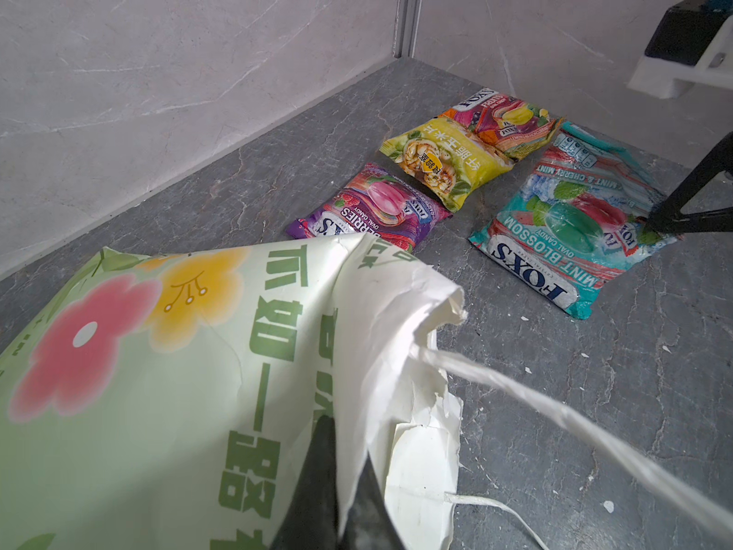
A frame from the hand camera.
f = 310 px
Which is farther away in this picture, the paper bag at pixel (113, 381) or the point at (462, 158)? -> The point at (462, 158)
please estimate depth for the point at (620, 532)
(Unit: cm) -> About 24.7 centimeters
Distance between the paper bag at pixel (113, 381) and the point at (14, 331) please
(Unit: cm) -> About 31.2 centimeters
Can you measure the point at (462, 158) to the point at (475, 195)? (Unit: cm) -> About 5.7 centimeters
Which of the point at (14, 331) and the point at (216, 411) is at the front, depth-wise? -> The point at (216, 411)
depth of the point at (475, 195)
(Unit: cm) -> About 42.5 centimeters
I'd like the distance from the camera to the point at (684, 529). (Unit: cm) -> About 25.1 centimeters
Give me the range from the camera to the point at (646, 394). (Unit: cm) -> About 30.0 centimeters
